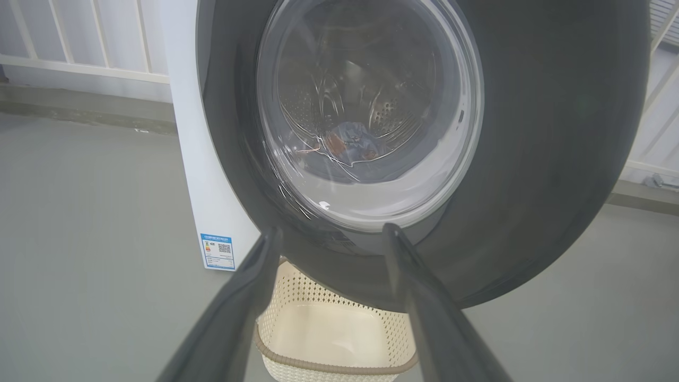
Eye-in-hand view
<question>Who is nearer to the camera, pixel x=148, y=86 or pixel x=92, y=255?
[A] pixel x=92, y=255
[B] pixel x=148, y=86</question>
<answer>A</answer>
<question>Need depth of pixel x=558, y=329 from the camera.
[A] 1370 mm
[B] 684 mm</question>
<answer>B</answer>
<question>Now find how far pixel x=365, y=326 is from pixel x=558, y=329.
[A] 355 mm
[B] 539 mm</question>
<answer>B</answer>
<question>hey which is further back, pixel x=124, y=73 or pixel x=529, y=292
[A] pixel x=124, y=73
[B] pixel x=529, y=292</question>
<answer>A</answer>
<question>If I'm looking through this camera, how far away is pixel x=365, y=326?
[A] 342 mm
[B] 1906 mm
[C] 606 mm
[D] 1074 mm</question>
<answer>C</answer>
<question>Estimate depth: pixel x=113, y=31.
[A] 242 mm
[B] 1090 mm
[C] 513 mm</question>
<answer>B</answer>
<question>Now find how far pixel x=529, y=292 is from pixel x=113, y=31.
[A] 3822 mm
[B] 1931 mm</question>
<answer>B</answer>
